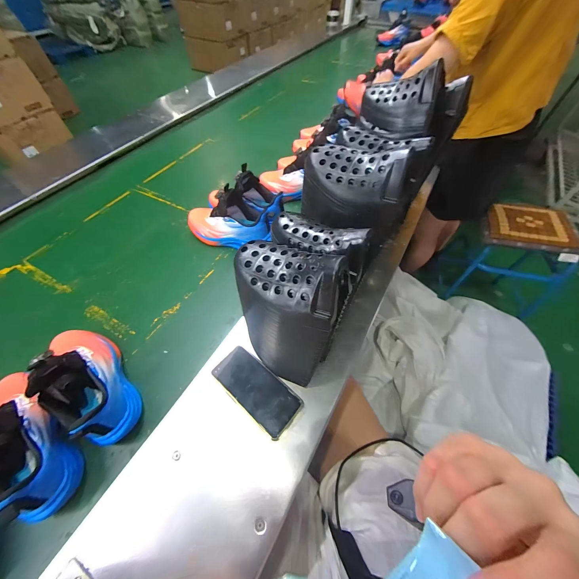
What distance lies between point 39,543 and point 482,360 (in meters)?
1.23

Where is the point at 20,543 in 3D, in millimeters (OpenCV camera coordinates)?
(-381, 360, 355)

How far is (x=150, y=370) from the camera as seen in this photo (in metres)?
0.49

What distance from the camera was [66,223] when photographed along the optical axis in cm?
88.2

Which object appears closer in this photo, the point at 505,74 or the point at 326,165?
the point at 326,165

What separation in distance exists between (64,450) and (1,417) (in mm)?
96

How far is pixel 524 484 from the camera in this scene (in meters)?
0.14

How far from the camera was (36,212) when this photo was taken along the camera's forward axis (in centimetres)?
81.8

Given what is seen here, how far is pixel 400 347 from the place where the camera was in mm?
842

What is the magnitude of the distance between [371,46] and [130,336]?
111.36 inches

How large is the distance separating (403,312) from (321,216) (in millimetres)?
701

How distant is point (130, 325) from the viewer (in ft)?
1.76

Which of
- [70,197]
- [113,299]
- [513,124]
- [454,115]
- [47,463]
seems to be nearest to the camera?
[47,463]

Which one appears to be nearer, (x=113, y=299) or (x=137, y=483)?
(x=137, y=483)

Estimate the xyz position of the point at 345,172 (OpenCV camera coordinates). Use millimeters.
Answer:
(81, -169, 362)

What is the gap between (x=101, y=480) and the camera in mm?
398

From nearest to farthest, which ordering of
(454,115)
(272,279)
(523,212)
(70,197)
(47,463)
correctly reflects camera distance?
1. (272,279)
2. (47,463)
3. (454,115)
4. (70,197)
5. (523,212)

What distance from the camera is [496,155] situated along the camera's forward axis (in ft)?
2.54

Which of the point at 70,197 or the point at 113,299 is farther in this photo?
the point at 70,197

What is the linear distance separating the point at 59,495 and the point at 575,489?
1038mm

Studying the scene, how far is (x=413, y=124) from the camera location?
44.6 centimetres

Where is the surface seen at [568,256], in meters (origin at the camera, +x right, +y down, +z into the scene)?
(1.009, -0.119, 0.905)

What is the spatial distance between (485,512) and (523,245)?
118.5 centimetres
